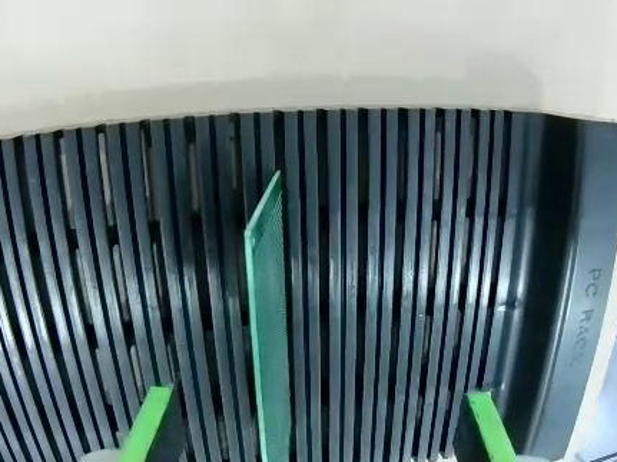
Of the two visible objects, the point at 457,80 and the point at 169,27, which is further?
the point at 457,80

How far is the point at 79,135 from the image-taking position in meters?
0.171

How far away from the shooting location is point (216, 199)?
0.189 metres

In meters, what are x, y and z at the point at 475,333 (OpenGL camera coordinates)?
(0.079, -0.048, -0.228)

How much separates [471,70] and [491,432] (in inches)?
6.40

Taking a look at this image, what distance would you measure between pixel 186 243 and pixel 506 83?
15.9 centimetres

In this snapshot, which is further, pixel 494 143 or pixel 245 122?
pixel 494 143

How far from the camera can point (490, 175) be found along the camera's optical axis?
0.207 meters

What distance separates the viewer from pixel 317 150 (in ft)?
0.624

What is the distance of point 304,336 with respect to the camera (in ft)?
0.695

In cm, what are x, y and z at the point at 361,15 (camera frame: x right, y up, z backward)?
(2.2, 9.0, -19.8)

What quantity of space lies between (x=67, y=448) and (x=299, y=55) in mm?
202

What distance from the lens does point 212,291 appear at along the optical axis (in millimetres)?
196

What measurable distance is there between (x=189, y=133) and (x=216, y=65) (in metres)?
0.034

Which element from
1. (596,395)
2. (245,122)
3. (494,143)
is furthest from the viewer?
(596,395)

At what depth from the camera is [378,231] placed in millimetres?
202

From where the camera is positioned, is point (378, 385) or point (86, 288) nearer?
point (86, 288)

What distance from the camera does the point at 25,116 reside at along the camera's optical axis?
0.595 ft

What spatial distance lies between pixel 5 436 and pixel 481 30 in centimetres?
29.0

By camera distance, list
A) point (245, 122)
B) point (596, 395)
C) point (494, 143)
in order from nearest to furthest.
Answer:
point (245, 122)
point (494, 143)
point (596, 395)

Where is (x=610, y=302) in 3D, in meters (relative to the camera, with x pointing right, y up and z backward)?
(0.186, -0.042, -0.274)

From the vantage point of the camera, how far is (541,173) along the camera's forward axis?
0.207 metres

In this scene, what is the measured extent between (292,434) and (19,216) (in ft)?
0.504
